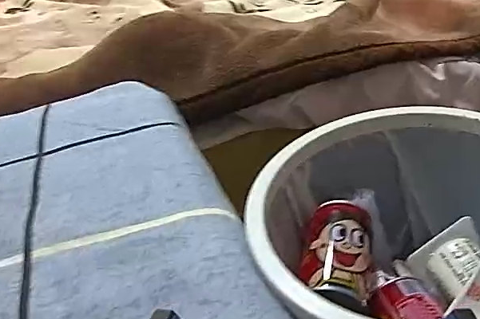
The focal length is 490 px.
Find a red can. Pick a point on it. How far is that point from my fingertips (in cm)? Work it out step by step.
Where the fingertips would meet: pixel (309, 318), depth: about 13.1 cm
Red can: pixel (337, 241), depth: about 34.6 cm
Forward = object depth - fingertip depth = 34.6 - 13.1 = 21.5 cm
Right of the fingertips: about 2.0 cm
Down from the fingertips: about 0.1 cm
Distance = sqrt(forward^2 + right^2 + down^2) = sqrt(21.5^2 + 2.0^2 + 0.1^2) = 21.6 cm
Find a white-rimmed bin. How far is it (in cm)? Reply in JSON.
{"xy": [434, 165], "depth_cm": 41.7}
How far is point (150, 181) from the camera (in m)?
0.36
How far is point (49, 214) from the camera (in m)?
0.32
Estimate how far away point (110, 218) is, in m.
0.32
